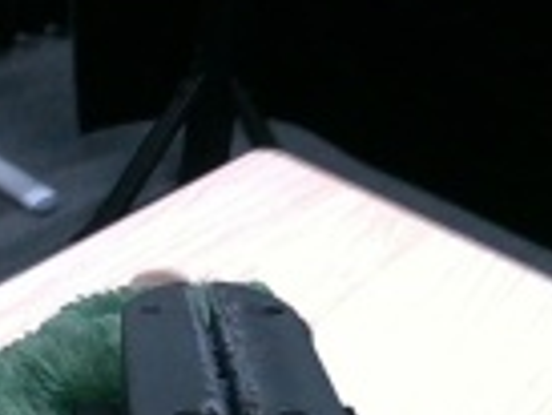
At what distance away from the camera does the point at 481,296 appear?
72.4 centimetres

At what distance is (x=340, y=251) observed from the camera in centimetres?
74.2

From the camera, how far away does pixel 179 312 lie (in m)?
0.109

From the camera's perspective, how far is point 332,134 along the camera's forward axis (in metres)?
1.943

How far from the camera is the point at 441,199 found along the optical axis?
1853 millimetres

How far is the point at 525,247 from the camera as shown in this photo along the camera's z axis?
1806 mm

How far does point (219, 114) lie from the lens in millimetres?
1924

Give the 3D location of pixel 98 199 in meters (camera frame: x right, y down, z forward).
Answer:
(-0.408, -0.019, 1.989)

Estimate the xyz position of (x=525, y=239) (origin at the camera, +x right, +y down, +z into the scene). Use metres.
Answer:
(0.467, 0.067, 1.774)

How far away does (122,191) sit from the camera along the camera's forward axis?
182.8 centimetres

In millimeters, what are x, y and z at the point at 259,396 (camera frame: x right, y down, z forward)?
(-2, 19, 87)

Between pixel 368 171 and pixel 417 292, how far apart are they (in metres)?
1.288

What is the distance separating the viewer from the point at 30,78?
2.447 m

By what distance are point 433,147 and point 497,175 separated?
13.6 centimetres

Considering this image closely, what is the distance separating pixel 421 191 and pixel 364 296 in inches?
46.90
